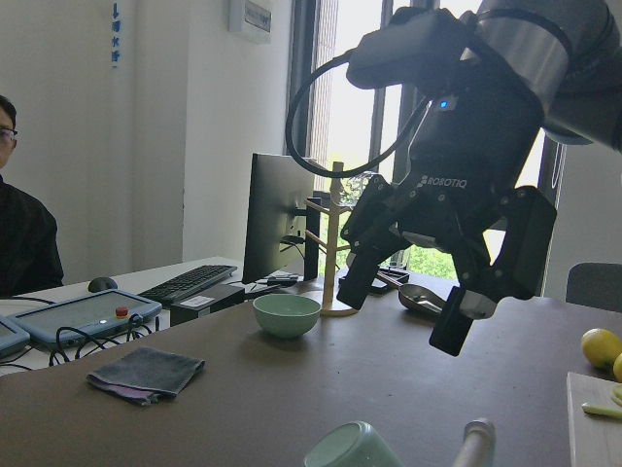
Give the depth of the spot at x=31, y=256 relative to the camera. [meters] -> 1.50
Tell me the distance from the viewpoint to the spot at x=526, y=149. [meters] -> 0.29
What depth would a depth sensor at the camera report for the spot at x=263, y=394? [meters] -> 0.65
More than 1.3 m between the camera and the spot at x=153, y=77? -> yes
